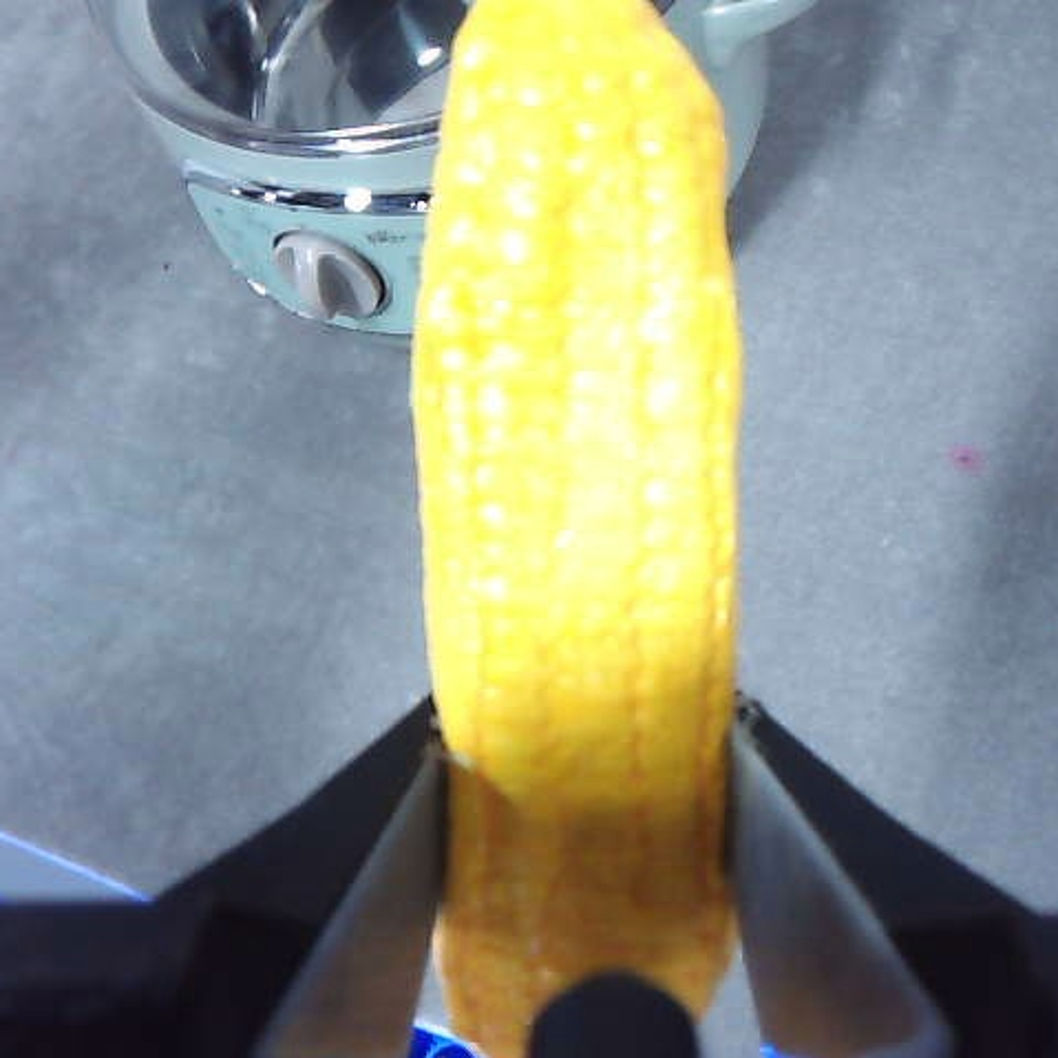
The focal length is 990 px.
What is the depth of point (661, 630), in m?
0.11
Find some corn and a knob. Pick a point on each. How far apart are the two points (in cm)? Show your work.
Corn: pixel (575, 358), depth: about 10.2 cm
Knob: pixel (334, 281), depth: about 35.1 cm
Difference across the image: about 11.4 cm
Depth difference = 35.1 - 10.2 = 24.9 cm
Total distance = sqrt(difference across the image^2 + depth difference^2) = sqrt(11.4^2 + 24.9^2) = 27.4 cm
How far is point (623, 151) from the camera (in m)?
0.10
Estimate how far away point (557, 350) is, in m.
0.10
